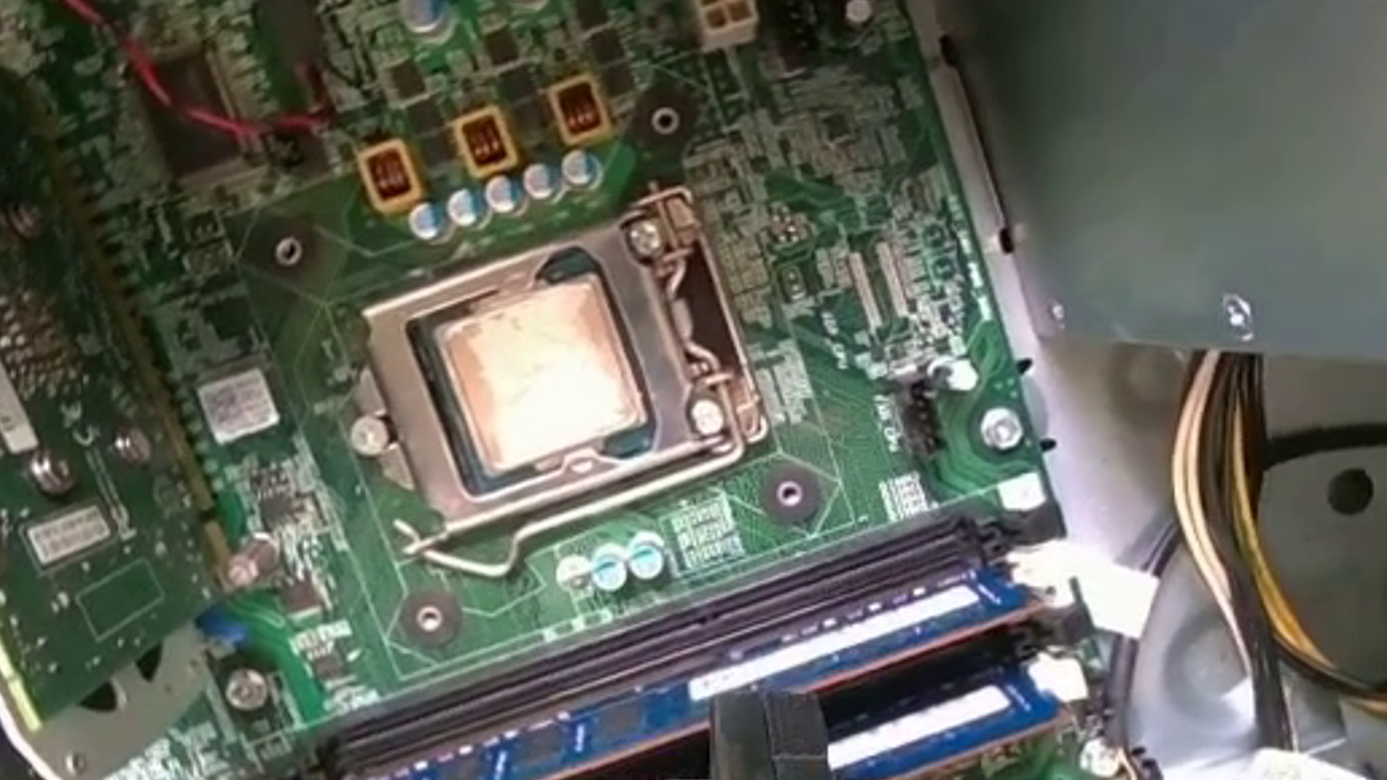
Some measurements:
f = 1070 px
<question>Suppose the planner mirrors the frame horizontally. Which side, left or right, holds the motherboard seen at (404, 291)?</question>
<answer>right</answer>
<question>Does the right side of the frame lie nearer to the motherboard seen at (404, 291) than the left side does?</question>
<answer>no</answer>
